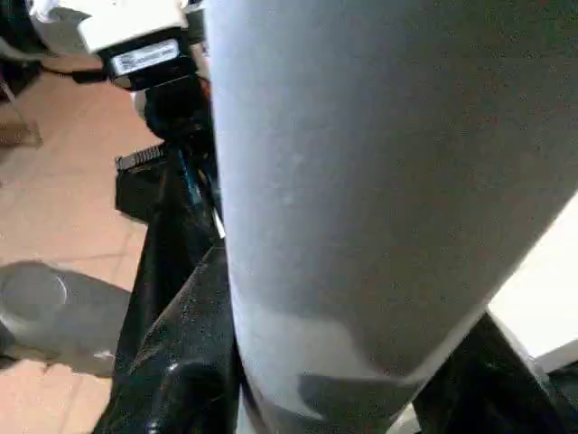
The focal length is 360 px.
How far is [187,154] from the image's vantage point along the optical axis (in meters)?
0.269

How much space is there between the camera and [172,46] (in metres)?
0.247

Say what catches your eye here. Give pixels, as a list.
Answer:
- tiled floor [64, 218]

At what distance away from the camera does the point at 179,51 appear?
248 millimetres

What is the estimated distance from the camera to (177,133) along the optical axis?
0.273 metres
